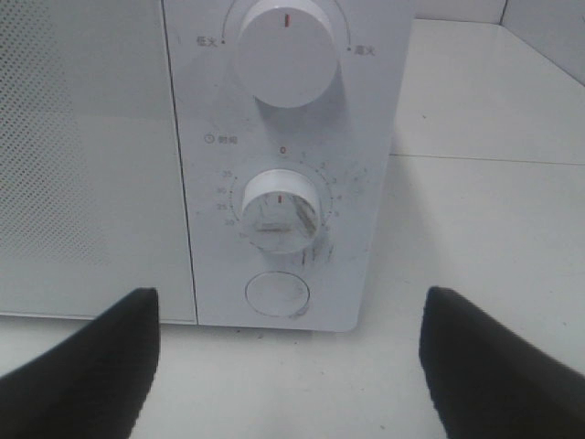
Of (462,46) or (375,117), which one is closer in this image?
(375,117)

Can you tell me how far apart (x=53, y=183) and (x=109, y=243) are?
0.134ft

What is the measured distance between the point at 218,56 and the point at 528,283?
28.6 centimetres

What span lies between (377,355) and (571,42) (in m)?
0.69

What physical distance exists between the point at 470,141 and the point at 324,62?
411 mm

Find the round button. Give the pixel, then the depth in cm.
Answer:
(277,293), 25.5 cm

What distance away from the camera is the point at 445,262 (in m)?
0.36

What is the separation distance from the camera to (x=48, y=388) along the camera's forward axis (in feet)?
0.24

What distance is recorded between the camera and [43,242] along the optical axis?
0.24 metres

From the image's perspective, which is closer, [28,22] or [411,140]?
[28,22]

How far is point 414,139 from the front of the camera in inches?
20.65

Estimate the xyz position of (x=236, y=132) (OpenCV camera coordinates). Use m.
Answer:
(-0.025, -0.031, 0.199)

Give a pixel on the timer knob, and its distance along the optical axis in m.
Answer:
(282, 209), 0.202 m

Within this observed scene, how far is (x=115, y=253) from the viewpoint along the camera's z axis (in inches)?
9.54

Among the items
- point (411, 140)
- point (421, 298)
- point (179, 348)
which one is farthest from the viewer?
point (411, 140)

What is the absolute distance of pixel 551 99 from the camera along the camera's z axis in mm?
645

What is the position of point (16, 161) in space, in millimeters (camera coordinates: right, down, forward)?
(-127, -19, 212)

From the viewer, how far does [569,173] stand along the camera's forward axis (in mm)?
481

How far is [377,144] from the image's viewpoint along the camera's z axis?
201 mm
